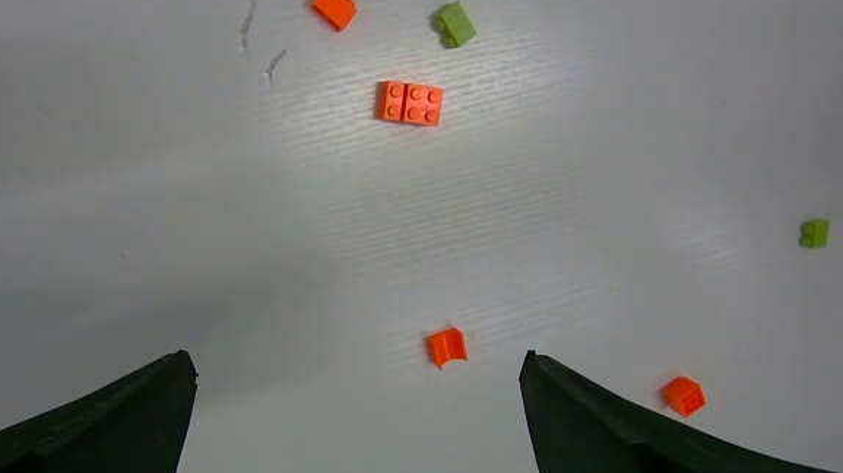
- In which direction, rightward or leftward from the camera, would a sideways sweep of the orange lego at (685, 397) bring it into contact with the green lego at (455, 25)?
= leftward
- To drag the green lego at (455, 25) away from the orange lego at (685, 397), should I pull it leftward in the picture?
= yes
